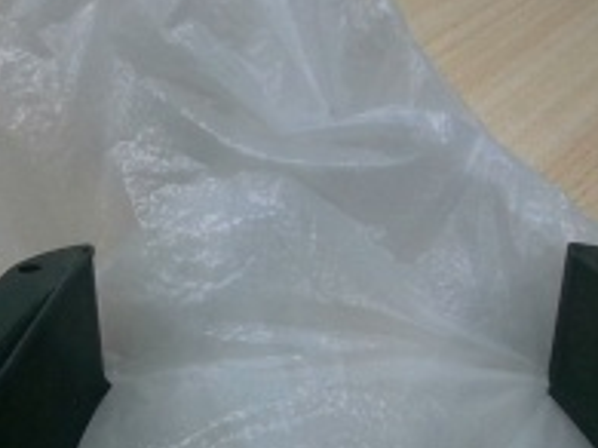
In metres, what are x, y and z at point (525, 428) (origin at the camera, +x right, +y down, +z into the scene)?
(0.030, 0.027, 0.088)

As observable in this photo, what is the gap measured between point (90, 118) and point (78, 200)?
0.057ft

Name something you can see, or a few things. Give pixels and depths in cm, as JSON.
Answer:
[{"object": "sheet", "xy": [243, 385], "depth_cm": 9.0}]

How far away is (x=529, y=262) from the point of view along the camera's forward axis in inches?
3.88

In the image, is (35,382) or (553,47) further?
(553,47)

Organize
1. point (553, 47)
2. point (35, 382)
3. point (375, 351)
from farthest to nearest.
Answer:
point (553, 47) > point (375, 351) > point (35, 382)

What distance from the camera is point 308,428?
86mm

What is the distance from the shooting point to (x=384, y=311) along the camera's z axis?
0.315 feet

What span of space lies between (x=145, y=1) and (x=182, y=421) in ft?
0.298

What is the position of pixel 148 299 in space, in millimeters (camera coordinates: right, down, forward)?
(-22, 11, 96)

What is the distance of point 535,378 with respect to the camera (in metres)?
0.093

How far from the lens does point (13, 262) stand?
100 mm

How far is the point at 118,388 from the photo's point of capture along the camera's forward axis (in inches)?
3.57

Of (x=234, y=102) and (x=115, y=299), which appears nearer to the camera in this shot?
(x=115, y=299)

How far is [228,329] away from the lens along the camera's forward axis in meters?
0.095

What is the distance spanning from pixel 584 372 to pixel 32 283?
7.1 centimetres

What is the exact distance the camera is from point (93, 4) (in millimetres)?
139

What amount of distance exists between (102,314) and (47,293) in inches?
0.70
